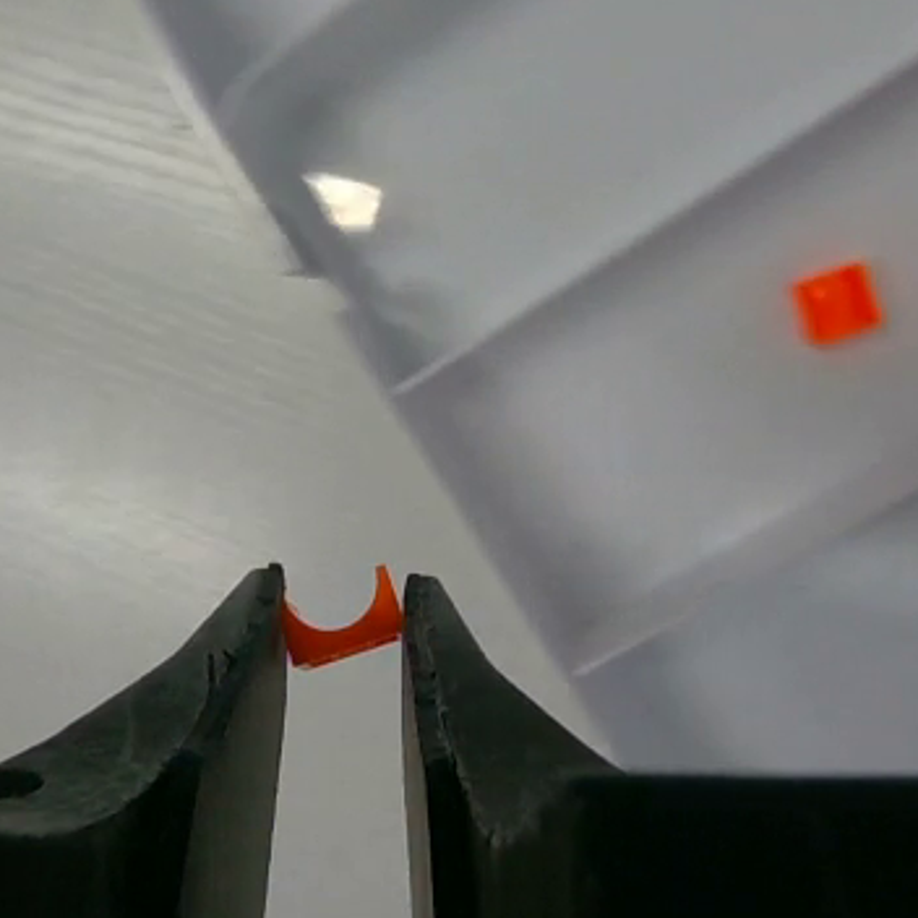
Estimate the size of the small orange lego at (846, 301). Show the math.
Real size: about 1.7 cm
Endpoints: (801, 317), (875, 292)
Size in pixels = sqrt((875 - 801)^2 + (317 - 292)^2) = 78 px
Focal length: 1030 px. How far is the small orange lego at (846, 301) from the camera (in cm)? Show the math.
Distance = focal length * real size / size in pixels = 1030 * 1.7 / 78 = 22.4 cm
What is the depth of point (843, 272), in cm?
24.2
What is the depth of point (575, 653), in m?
0.255
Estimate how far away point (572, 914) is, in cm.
3.1
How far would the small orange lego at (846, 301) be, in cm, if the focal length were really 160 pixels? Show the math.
Distance = focal length * real size / size in pixels = 160 * 1.7 / 78 = 3.5 cm
